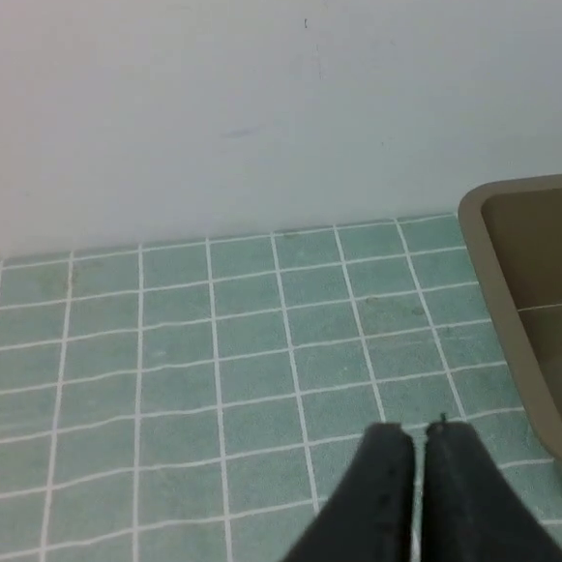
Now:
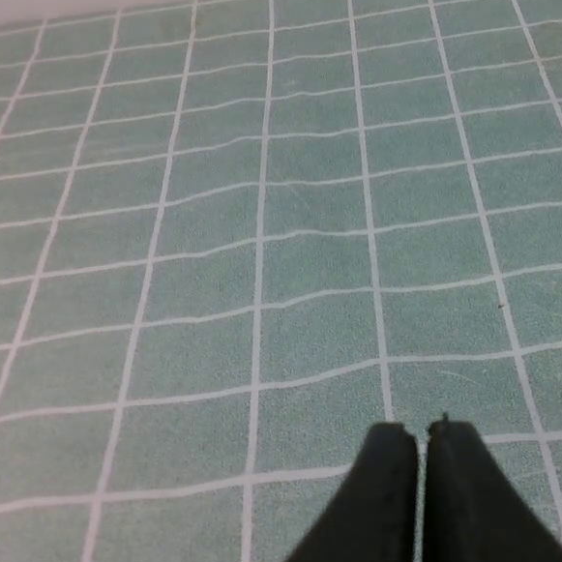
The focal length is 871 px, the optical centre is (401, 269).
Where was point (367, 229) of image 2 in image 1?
[224, 516]
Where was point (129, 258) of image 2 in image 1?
[24, 547]
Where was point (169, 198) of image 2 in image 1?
[56, 481]
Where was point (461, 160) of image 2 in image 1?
[301, 442]
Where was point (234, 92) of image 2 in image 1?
[109, 362]
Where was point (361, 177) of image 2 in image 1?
[219, 459]
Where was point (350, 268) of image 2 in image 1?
[211, 558]
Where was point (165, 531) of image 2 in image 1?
out of view
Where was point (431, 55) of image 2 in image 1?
[278, 327]
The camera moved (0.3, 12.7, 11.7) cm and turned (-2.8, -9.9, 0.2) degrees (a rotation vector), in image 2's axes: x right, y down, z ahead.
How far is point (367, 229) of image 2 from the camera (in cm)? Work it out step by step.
Match in image 1: (224, 516)
Lens distortion: small
With the camera's turn undone = (224, 516) rotated by (2.8, 9.9, -0.2) degrees = (379, 467)
Disparity in y = 467 - 229 = 238 px
Pixels from centre = 467 - 269 = 198 px
Depth = (focal length * move down - pixels from centre * move ahead) / disparity = (871 * 12.7 - 198 * 11.7) / 238 = (11061.7 - 2316.6) / 238 = 8745.1 / 238 = 36.7 cm
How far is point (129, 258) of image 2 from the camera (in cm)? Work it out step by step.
Match in image 1: (24, 547)
Lens distortion: small
With the camera's turn undone = (24, 547) rotated by (2.8, 9.9, -0.2) degrees = (196, 488)
Disparity in y = 488 - 258 = 230 px
Pixels from centre = 488 - 269 = 219 px
Depth = (focal length * move down - pixels from centre * move ahead) / disparity = (871 * 12.7 - 219 * 11.7) / 230 = (11061.7 - 2562.3) / 230 = 8499.4 / 230 = 37.0 cm
